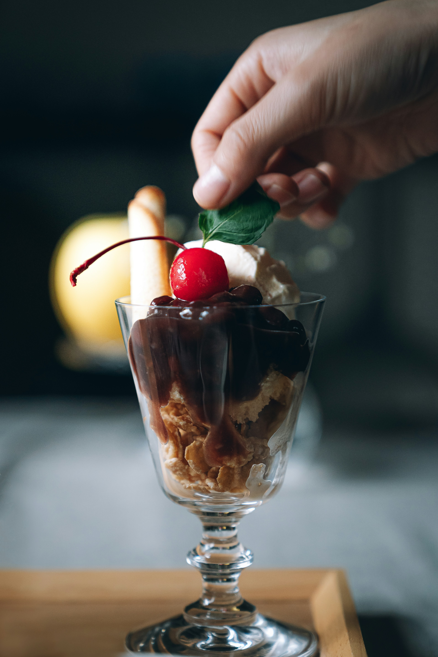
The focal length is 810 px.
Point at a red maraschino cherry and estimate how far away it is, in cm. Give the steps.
Location: (183, 271)
Edge pixels: (77, 267), (226, 276)
Size in pixels = sqrt((226 - 77)^2 + (276 - 267)^2) = 149 px
Physical size: about 5.7 cm
Distance from the camera = focal length * physical size / size in pixels = 810 * 5.7 / 149 = 31.0 cm
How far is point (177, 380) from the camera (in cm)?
30.6
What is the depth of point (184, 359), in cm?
30.2
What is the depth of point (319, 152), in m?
0.486
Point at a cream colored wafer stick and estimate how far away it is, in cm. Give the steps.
Location: (148, 250)
Edge pixels: (146, 187), (148, 304)
Size in pixels = sqrt((148 - 146)^2 + (304 - 187)^2) = 117 px
Physical size: about 4.9 cm
Distance from the camera = focal length * physical size / size in pixels = 810 * 4.9 / 117 = 33.9 cm
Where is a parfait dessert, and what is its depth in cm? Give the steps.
Location: (222, 374)
Edge pixels: (195, 490), (252, 246)
Size in pixels = sqrt((252 - 195)^2 + (490 - 246)^2) = 251 px
Physical size: about 9.5 cm
Distance from the camera = focal length * physical size / size in pixels = 810 * 9.5 / 251 = 30.7 cm
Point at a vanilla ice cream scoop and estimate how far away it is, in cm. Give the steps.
Location: (256, 271)
Edge pixels: (196, 240), (298, 297)
Size in pixels = sqrt((298 - 196)^2 + (297 - 240)^2) = 117 px
Physical size: about 4.8 cm
Distance from the camera = focal length * physical size / size in pixels = 810 * 4.8 / 117 = 33.2 cm
